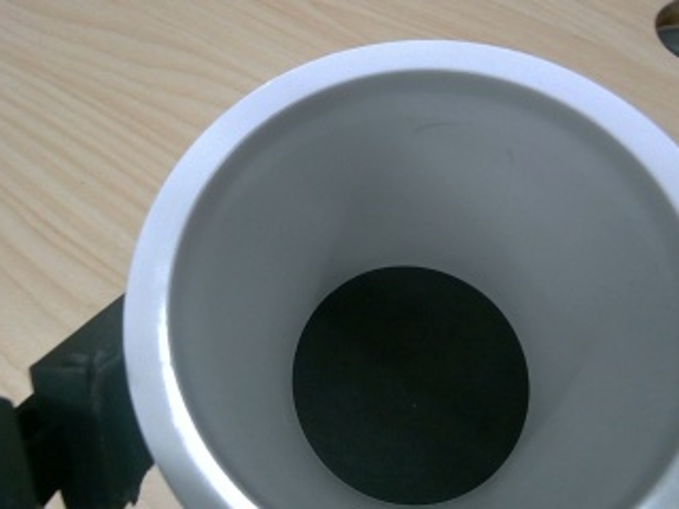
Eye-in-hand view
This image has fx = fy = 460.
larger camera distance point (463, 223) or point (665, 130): point (665, 130)
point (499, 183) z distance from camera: 9 centimetres
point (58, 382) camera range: 6 centimetres
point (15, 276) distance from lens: 18 centimetres
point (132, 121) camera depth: 21 centimetres
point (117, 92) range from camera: 22 centimetres
